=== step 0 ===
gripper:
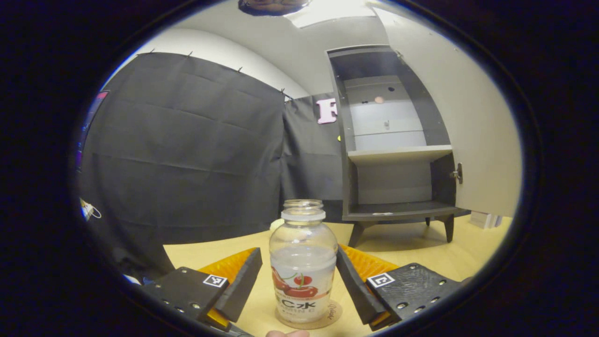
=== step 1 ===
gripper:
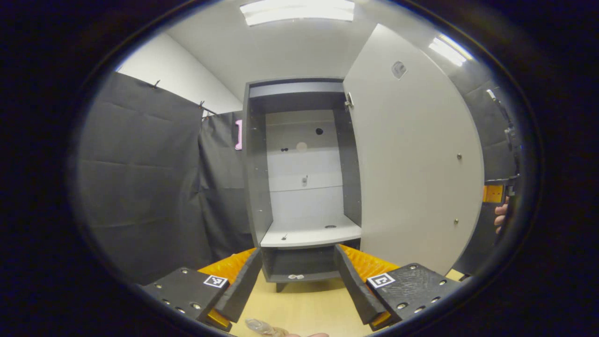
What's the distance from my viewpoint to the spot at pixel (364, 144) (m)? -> 0.408m.
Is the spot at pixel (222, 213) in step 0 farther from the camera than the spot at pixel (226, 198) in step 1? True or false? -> False.
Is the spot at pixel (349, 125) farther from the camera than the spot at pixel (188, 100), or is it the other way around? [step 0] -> The spot at pixel (188, 100).
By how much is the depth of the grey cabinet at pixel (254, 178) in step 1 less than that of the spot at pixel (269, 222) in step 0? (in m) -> 0.577m.
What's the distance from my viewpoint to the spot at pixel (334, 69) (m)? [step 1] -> 1.869m.
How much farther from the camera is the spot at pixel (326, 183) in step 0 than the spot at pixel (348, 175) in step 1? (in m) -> 0.457m.
